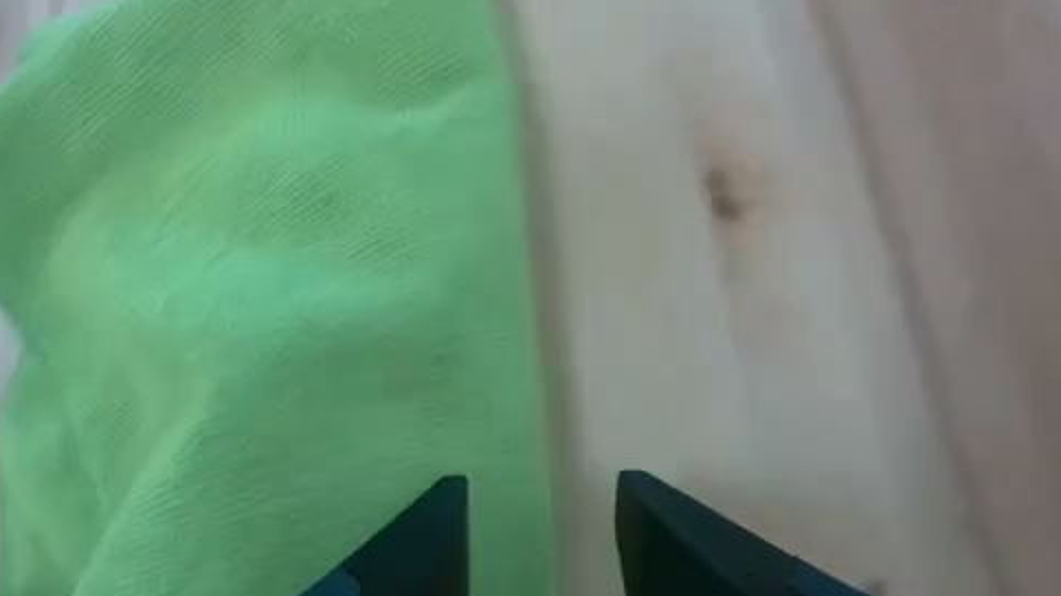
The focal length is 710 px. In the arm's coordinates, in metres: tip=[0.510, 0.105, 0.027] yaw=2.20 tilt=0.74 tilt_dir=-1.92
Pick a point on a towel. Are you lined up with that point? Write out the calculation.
Towel: at (271, 308)
Where the gripper would land if lowered vertically: (587, 513)
Offset right in the picture ≈ -0.052 m
Offset up in the picture ≈ 0.038 m
Picture right, in the arm's axes = (cos(yaw), sin(yaw)) = (cos(2.20), sin(2.20)) = (-0.589, 0.808)
Picture up, in the arm's axes = (-sin(yaw), cos(yaw)) = (-0.808, -0.589)
Move = offset right · picture right + offset up · picture up = -0.052 · (-0.589, 0.808) + 0.038 · (-0.808, -0.589) = (0.000, -0.064) m
New position = tip + move = (0.510, 0.105) + (0.000, -0.064) = (0.510, 0.041) m
Length of the move = √(0.000² + (-0.064)²) = 0.064 m
Lined up (within 0.02 m)? 0.064 ≥ 0.02, so no
